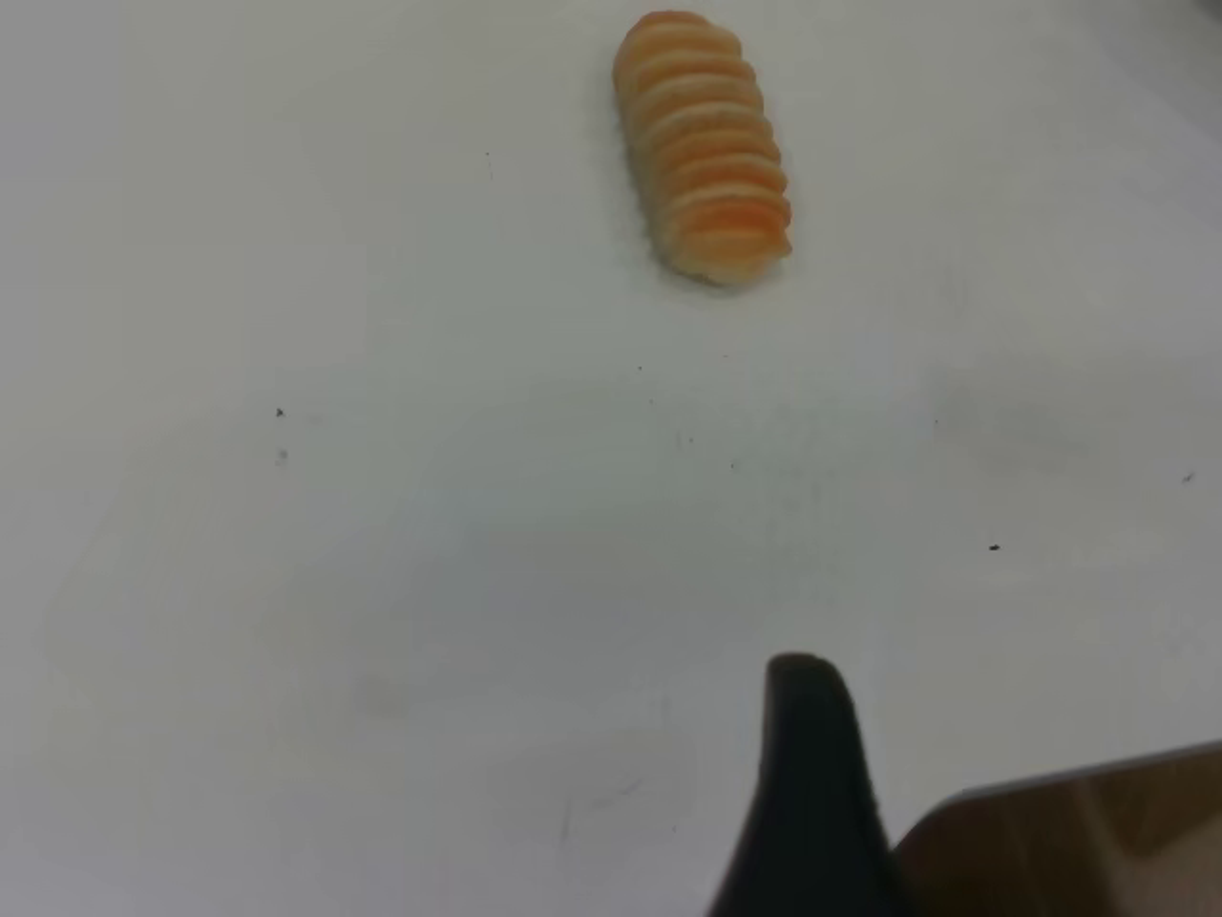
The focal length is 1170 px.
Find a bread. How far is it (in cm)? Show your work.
Location: (703, 148)
Edges: (631, 169), (772, 127)
Apparent span = √((772 - 631)² + (169 - 127)²) = 147 px
Actual span ≈ 6.7 cm
Depth = focal length · actual span / apparent span = 1170 · 6.7 / 147 = 53.3 cm
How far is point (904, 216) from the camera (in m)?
0.540
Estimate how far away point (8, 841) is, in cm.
42.3
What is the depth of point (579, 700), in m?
0.441
